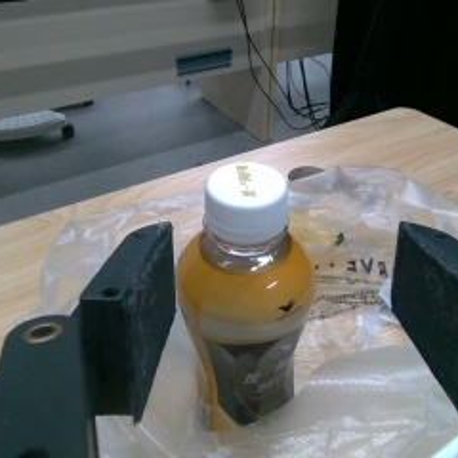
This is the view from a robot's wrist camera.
Question: Wider than 6 centimetres? I mean the white cap near (247,187).
Options: No | Yes
Answer: No

Question: Can you tell how far the small bottle near (245,270) is from the camera?
Options: 112 centimetres | 15 centimetres | 58 centimetres | 30 centimetres
Answer: 15 centimetres

